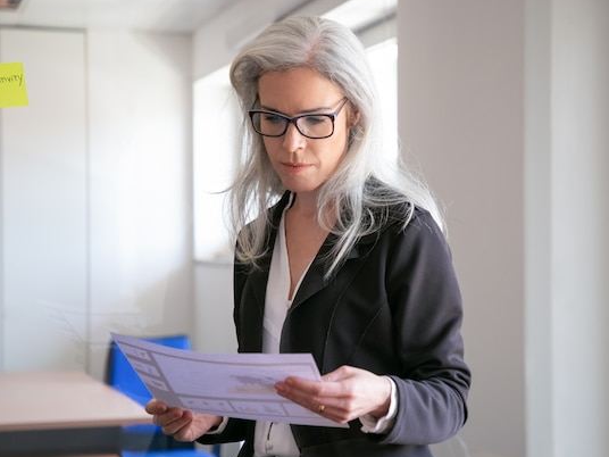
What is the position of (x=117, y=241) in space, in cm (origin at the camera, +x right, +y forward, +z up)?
(-51, 256, -4)

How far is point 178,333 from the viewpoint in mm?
2620

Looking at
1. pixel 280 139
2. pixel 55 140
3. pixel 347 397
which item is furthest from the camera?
pixel 55 140

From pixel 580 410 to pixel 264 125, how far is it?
1.64m

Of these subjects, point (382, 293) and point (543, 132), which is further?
point (543, 132)

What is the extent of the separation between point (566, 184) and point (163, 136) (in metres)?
1.12

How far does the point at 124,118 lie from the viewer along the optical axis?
2.55 m

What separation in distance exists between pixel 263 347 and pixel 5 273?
130 cm

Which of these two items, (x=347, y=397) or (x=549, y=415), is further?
(x=549, y=415)

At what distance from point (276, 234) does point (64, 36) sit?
1.27m

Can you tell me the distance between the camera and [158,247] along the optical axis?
2.60 m

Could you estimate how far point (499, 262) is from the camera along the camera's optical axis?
2651 millimetres

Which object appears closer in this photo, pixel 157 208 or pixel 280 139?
pixel 280 139

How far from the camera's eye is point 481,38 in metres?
2.69

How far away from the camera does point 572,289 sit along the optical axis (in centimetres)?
263

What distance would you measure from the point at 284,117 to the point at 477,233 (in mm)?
1439

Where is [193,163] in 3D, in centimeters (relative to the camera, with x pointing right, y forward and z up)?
(-31, 261, 18)

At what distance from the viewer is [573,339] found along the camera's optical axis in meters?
2.62

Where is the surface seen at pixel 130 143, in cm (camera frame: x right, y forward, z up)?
(-47, 256, 23)

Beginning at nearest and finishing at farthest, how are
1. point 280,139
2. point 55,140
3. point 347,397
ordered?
point 347,397, point 280,139, point 55,140

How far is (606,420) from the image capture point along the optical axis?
106 inches

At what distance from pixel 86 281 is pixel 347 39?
1.36 metres

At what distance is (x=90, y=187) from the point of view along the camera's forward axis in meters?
2.54
